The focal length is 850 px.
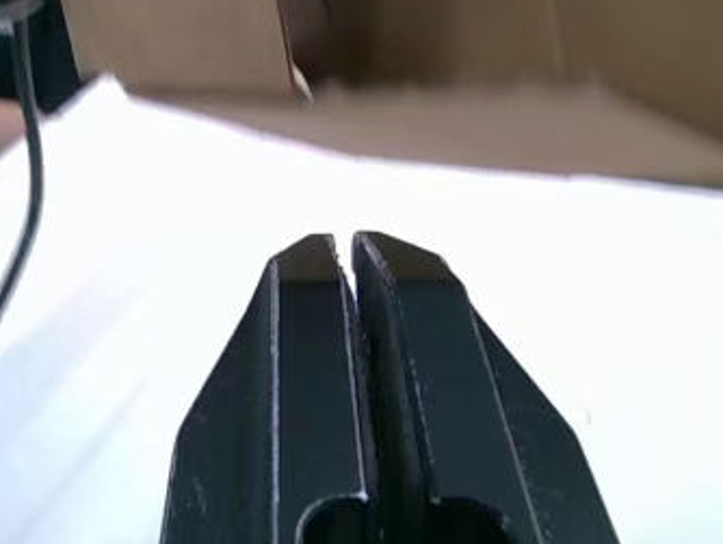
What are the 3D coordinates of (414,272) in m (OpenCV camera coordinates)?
(0.005, 0.000, 0.079)

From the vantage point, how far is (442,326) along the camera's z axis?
0.07 m

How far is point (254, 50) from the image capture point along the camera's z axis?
0.14 m

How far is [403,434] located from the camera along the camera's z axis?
67mm

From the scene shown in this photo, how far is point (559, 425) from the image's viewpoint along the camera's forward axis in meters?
0.07

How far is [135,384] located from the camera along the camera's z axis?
37.7cm

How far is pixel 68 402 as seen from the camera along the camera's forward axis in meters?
0.39

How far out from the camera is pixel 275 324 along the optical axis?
0.239ft

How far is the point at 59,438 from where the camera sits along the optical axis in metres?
0.37

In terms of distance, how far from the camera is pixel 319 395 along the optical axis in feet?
0.22
